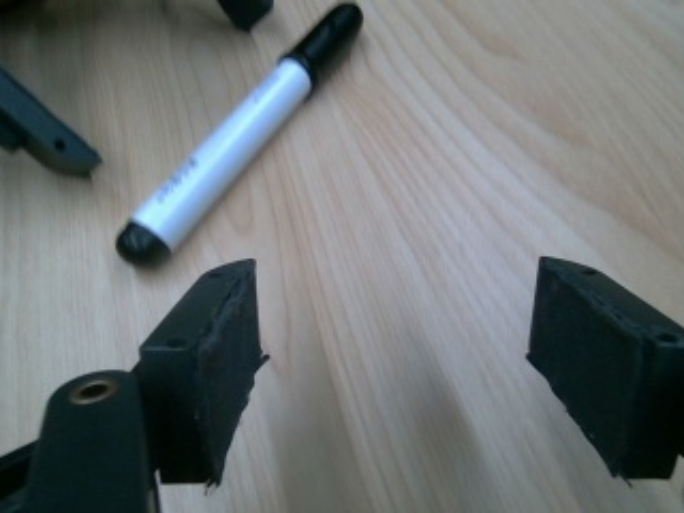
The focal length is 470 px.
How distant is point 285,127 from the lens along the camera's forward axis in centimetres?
17.2

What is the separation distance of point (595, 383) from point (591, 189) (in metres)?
0.106

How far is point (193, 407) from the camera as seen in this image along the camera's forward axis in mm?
66

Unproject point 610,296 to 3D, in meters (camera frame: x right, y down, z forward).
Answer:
(0.046, 0.007, 0.077)

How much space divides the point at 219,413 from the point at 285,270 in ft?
0.240

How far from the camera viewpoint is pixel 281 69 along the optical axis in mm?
165

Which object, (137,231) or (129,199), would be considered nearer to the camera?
(137,231)

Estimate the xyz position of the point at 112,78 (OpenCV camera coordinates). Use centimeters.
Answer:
(-9.0, -7.0, 18.4)

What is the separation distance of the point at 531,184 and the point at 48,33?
0.204 m

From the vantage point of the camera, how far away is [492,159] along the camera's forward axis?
0.544 ft

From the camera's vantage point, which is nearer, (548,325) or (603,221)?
(548,325)

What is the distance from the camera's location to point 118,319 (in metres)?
0.133

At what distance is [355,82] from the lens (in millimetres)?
185

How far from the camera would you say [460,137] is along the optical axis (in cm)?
17.1

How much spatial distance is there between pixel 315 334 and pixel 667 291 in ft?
0.360

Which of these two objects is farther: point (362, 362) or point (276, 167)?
point (276, 167)

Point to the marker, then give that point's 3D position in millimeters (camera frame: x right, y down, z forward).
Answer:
(234, 133), at (-34, -39, 149)

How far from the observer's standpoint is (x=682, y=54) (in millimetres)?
199
